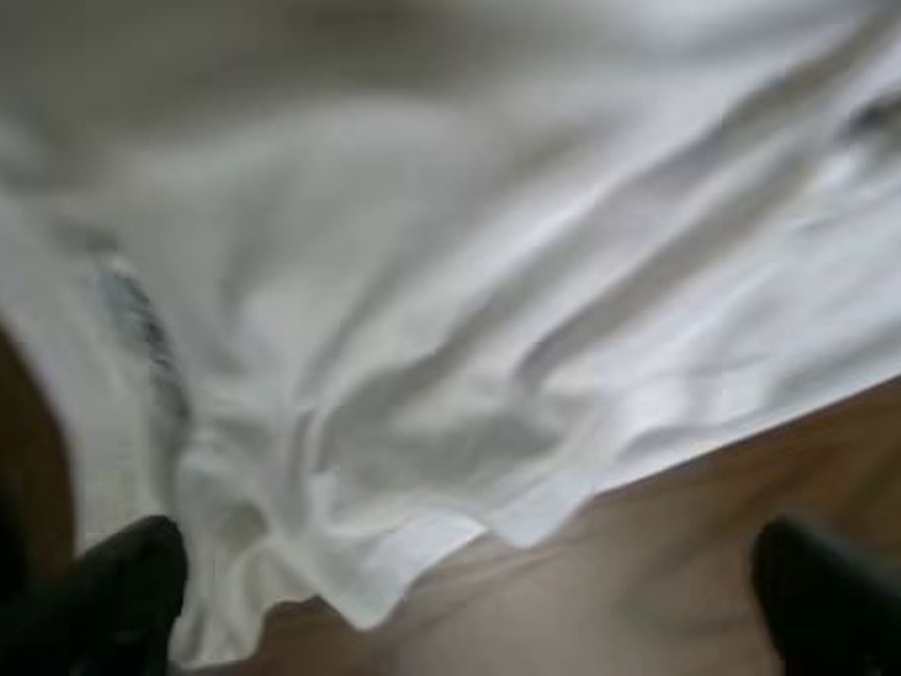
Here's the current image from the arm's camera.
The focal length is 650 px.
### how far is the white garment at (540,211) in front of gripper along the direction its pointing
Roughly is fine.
around 5in

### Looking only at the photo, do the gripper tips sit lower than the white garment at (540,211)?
yep

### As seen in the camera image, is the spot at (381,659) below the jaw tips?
yep

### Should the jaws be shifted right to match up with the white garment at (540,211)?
yep

